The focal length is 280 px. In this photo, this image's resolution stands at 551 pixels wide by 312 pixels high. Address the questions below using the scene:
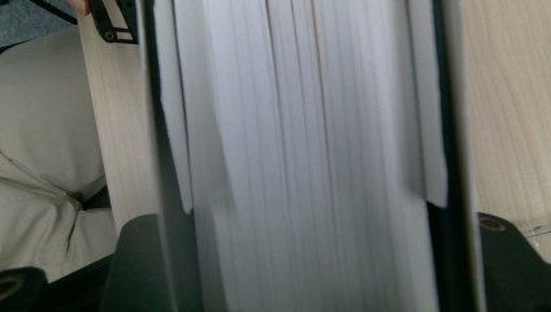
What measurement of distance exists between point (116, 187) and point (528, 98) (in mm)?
372

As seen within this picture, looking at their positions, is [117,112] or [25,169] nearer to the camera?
[117,112]

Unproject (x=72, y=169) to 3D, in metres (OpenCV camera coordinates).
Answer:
(-0.252, 0.017, 0.348)

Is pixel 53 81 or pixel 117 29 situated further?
pixel 53 81

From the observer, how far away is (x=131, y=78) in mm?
254

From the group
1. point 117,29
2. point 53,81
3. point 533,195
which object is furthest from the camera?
point 53,81

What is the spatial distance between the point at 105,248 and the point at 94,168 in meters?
0.104

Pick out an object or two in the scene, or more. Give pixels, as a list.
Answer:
- page block (306, 130)

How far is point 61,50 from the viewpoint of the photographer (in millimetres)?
328

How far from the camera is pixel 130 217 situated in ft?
0.815

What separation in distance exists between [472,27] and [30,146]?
0.472m

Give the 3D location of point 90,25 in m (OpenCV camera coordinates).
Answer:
(-0.169, -0.119, 0.257)

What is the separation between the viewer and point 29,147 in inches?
12.56

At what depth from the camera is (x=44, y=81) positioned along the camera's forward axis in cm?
32.1

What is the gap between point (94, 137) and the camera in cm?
34.4

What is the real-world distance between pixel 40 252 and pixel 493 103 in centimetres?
48.5

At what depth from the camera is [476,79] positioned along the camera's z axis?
24.8cm

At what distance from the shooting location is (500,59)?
249 millimetres
